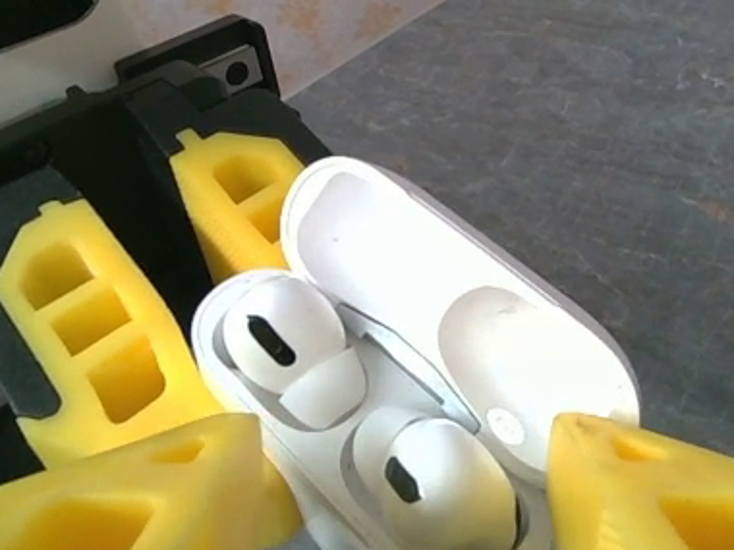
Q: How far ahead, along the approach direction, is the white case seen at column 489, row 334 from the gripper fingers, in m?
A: about 0.013 metres
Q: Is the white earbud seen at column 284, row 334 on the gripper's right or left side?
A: left
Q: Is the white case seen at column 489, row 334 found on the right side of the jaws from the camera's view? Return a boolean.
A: true
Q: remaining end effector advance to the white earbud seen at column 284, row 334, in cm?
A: about 1.3 centimetres
